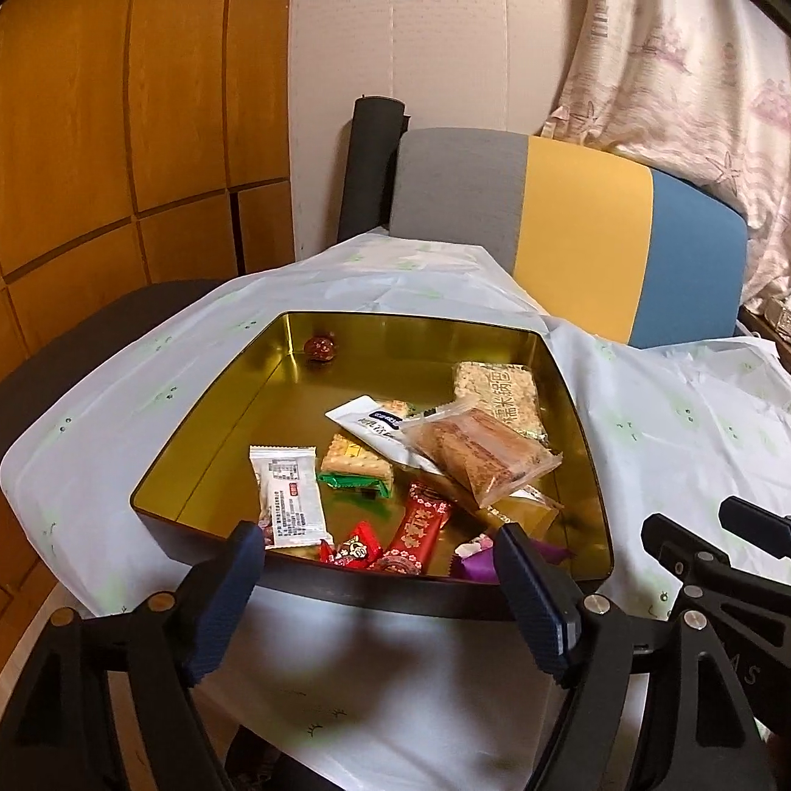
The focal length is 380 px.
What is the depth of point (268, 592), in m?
0.206
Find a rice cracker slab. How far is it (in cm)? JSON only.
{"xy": [495, 389], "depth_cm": 31.4}
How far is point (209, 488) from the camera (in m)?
0.268
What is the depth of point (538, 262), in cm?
90.4
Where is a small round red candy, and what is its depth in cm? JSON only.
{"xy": [320, 348], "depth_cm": 39.8}
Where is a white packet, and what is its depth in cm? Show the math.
Location: (286, 493)
Edges: (259, 499), (319, 490)
Size in pixels = √((319 − 259)² + (499 − 490)²) = 61 px
Actual size ≈ 4.2 cm
Depth = focal length × actual size / size in pixels = 380 × 4.2 / 61 = 26.2 cm
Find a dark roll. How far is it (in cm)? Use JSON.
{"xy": [372, 163], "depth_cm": 99.1}
